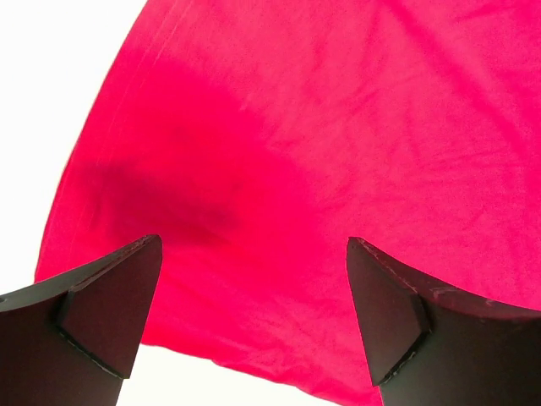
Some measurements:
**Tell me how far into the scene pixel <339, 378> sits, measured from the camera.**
Relative to the camera, pixel <339, 378> sits at a depth of 33.9 cm.

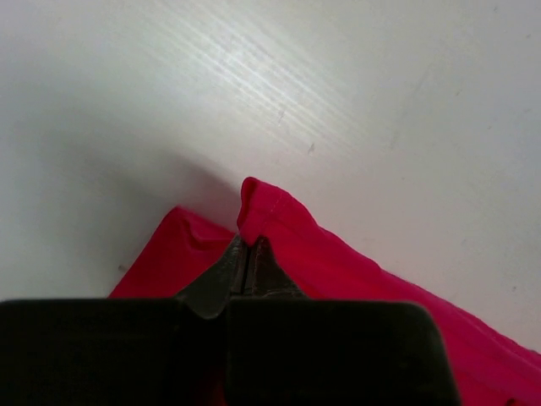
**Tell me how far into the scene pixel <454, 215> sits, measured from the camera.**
Relative to the camera, pixel <454, 215> sits at a depth of 27.7 cm.

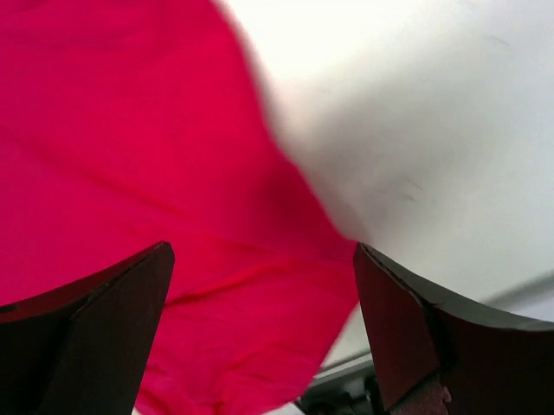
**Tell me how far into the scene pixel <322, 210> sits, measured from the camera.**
Relative to the camera, pixel <322, 210> sits at a depth of 26.9 cm.

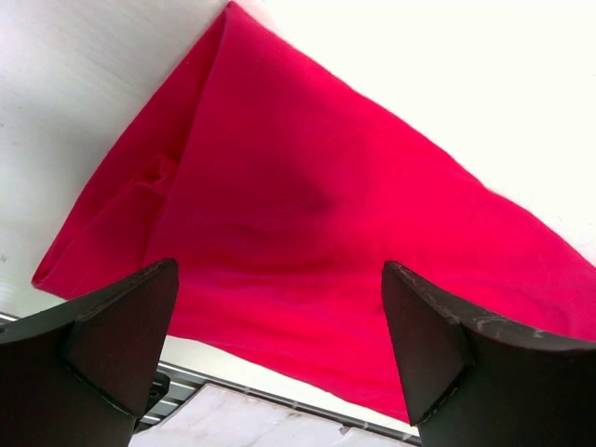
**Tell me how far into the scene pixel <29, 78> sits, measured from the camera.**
Relative to the camera, pixel <29, 78> sits at a depth of 15.1 cm.

